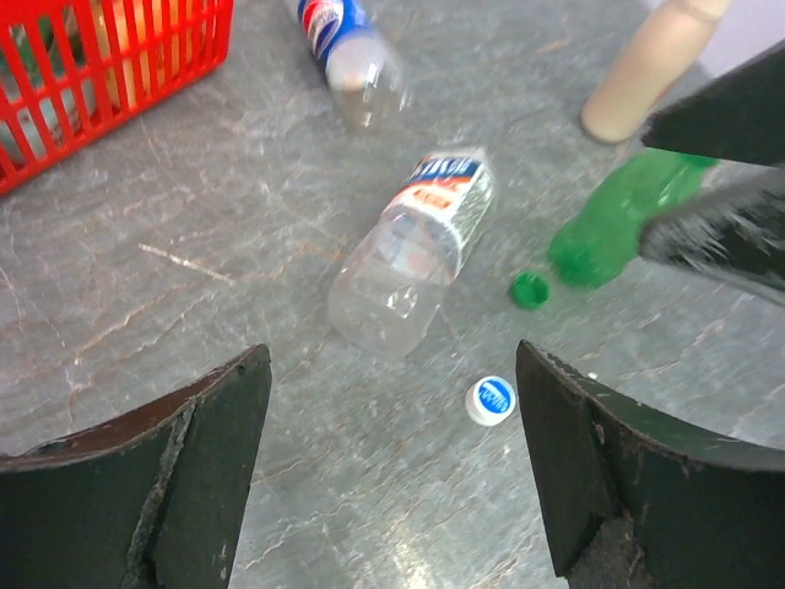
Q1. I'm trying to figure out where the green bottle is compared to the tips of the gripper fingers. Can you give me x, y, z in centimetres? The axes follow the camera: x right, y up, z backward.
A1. [15.1, 5.9, -21.5]

